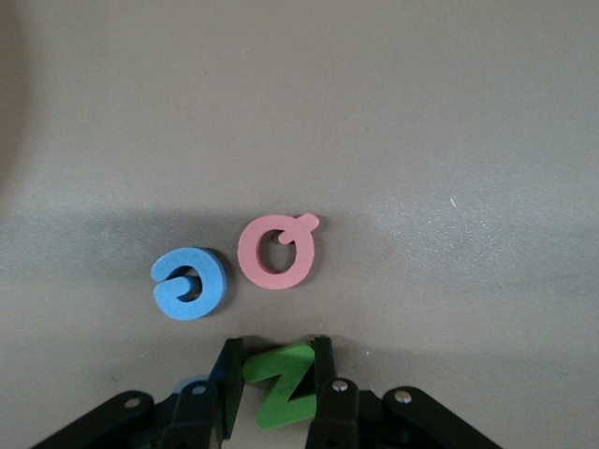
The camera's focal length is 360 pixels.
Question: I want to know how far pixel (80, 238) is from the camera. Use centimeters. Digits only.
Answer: 16.8

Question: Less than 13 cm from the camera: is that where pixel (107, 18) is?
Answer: no

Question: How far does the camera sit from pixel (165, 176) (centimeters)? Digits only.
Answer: 16.7

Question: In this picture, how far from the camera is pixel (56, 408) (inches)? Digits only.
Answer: 6.5

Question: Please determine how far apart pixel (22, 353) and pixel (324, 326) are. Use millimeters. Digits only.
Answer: 141

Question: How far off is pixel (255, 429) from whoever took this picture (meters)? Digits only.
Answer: 0.160

